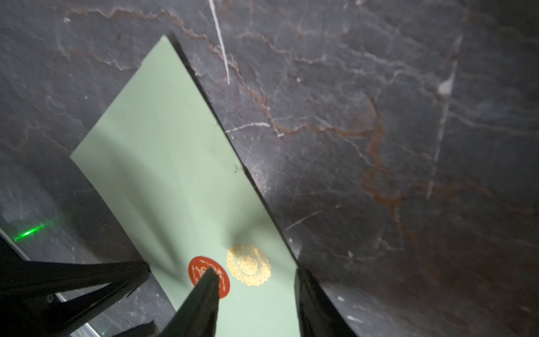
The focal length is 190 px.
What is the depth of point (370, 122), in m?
0.07
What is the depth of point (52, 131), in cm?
13.1
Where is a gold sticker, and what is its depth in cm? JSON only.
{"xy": [249, 268], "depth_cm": 10.5}
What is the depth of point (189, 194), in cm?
10.5
